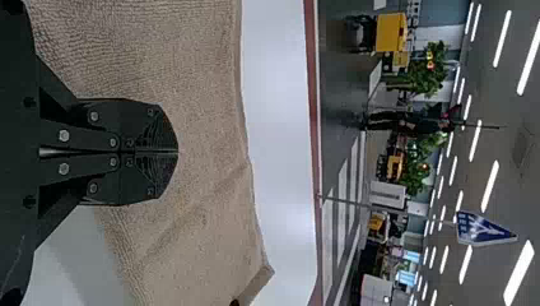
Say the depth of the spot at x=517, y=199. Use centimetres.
450 cm
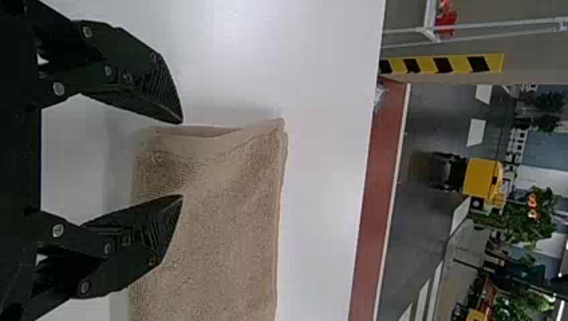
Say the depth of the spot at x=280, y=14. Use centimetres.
29 cm
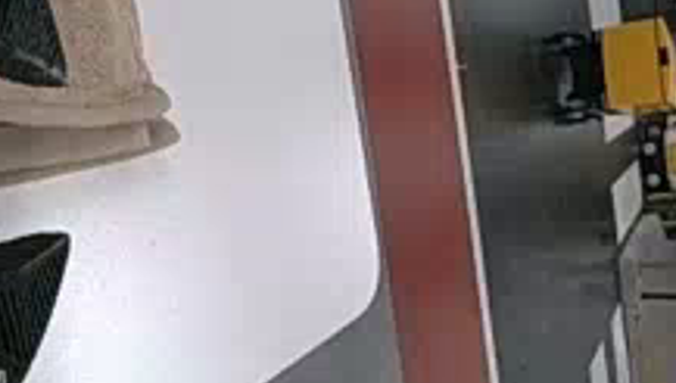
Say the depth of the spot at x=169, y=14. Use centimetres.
34 cm
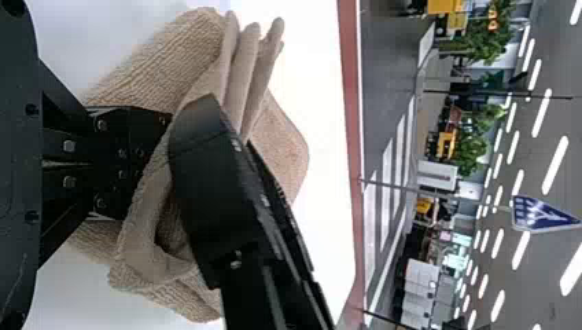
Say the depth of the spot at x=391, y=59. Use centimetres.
423 cm
